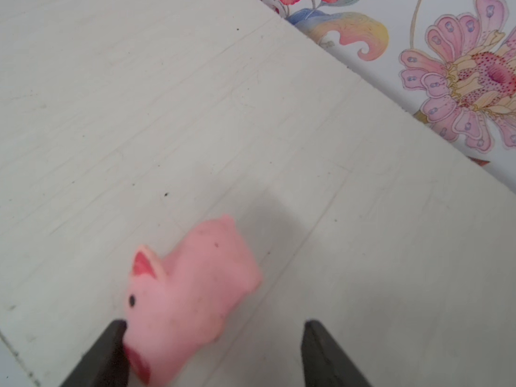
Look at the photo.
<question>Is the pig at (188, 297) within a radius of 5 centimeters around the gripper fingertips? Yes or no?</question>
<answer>yes</answer>
